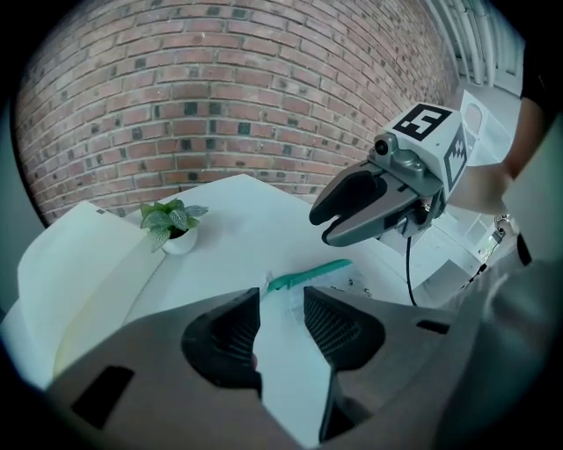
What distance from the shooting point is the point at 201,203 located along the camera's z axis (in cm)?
30.0

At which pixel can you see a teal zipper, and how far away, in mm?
(310,272), 201 mm

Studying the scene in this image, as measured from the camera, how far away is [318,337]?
2.99 inches

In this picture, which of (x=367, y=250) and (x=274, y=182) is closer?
(x=367, y=250)

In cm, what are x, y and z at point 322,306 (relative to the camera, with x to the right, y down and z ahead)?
(2.5, 5.3, 7.5)

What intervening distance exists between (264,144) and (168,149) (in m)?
0.347

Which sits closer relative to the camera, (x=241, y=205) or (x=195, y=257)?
(x=195, y=257)

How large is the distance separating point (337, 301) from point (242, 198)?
0.341m

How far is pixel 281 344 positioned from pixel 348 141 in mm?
788

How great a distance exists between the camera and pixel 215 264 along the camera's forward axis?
7.49 inches

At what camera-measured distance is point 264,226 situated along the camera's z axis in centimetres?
28.4

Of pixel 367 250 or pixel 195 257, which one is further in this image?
pixel 367 250

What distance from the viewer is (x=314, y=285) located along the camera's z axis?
0.181 meters

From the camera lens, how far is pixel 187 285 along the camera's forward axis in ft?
0.501

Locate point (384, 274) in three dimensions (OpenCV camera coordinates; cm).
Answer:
(21.3, 10.7, 23.0)

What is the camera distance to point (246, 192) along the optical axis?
38.8 cm

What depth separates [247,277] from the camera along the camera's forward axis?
187 mm

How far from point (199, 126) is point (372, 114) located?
2.620ft
